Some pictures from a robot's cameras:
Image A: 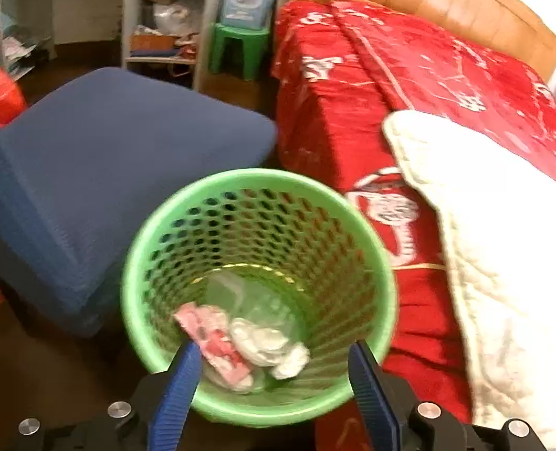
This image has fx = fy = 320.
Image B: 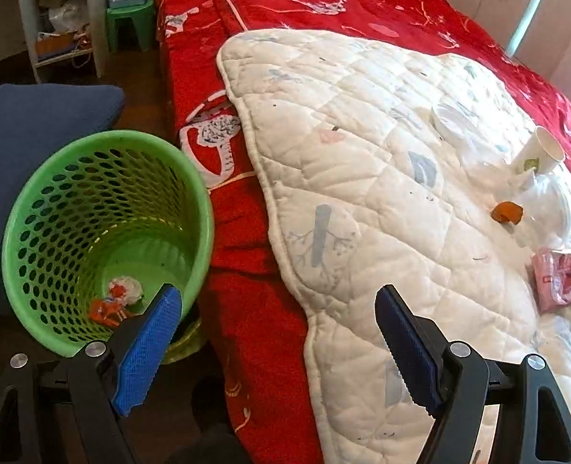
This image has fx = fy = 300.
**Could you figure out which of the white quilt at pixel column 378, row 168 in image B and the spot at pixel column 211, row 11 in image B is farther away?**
the spot at pixel column 211, row 11 in image B

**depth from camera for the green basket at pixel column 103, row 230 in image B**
44.4 cm

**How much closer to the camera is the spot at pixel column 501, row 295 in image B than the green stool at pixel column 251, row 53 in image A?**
126.2 cm

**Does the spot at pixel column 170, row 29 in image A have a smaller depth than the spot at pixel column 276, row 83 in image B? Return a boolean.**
false

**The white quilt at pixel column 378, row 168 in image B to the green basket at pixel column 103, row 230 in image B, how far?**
44.5 cm

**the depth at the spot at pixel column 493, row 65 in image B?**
85.1 cm

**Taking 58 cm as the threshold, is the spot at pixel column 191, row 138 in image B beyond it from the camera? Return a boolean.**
false

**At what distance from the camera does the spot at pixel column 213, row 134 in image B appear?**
36.8 cm

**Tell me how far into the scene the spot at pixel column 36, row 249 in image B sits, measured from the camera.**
28.6 cm

